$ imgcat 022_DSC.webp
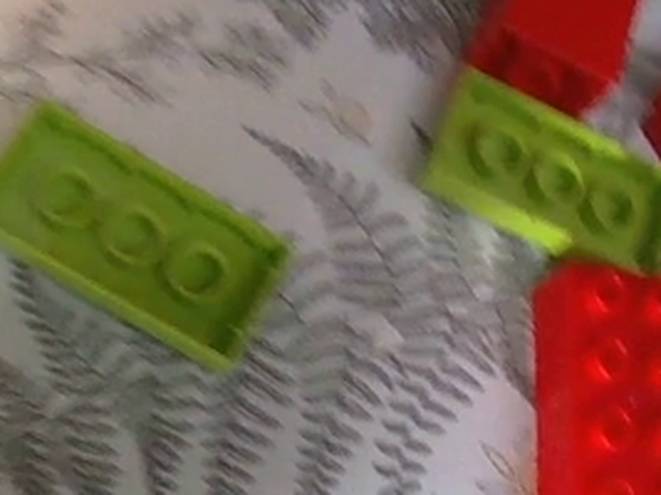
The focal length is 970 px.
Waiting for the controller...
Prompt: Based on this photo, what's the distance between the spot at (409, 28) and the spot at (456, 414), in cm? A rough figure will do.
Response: 10 centimeters.

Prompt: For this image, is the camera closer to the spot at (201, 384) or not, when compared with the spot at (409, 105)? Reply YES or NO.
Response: YES.

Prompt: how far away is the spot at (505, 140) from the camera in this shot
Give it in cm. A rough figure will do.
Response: 24 centimeters.

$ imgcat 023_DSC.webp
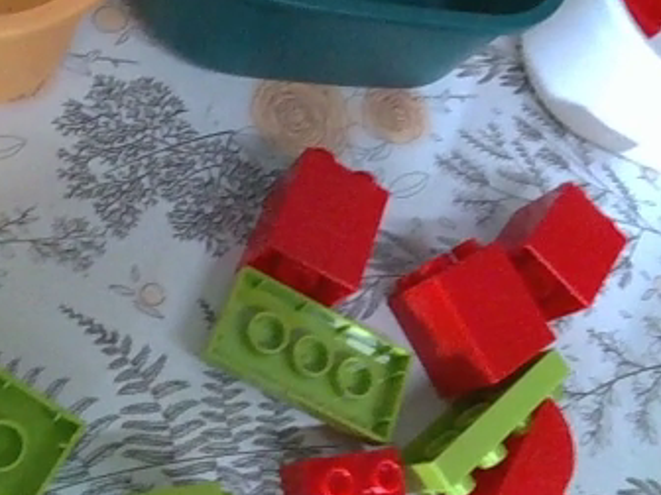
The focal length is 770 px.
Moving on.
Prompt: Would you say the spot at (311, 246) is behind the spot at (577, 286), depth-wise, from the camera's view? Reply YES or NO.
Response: NO.

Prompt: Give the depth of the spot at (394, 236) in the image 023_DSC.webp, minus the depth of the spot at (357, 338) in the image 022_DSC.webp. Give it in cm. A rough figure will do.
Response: 6 centimeters.

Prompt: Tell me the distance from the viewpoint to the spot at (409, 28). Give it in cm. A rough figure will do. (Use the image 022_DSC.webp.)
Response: 26 centimeters.

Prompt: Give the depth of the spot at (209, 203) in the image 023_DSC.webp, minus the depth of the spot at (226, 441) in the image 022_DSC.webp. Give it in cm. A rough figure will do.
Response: 5 centimeters.

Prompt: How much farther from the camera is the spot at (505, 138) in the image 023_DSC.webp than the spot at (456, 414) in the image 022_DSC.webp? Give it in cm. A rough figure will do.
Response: 10 centimeters.

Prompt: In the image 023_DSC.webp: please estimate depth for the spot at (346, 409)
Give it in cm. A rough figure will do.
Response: 24 centimeters.

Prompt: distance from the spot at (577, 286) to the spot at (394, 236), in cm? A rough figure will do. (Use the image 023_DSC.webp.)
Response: 7 centimeters.

